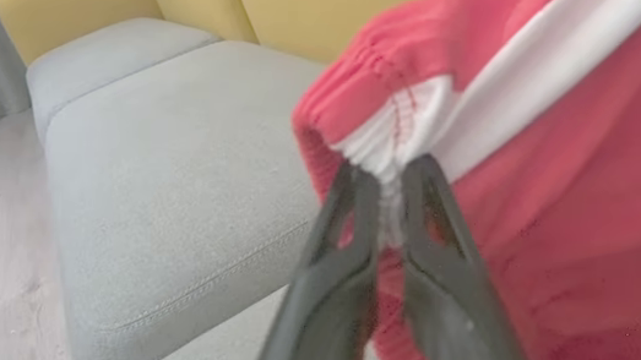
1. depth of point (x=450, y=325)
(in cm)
approx. 7.2 centimeters
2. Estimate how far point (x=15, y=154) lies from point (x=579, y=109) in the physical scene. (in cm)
approx. 292.7 centimeters
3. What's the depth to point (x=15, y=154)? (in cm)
approx. 271.2 centimeters
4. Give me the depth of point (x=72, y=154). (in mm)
approx. 1161 millimeters
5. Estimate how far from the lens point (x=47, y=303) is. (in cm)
approx. 147.0 centimeters
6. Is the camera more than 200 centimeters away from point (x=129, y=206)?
no
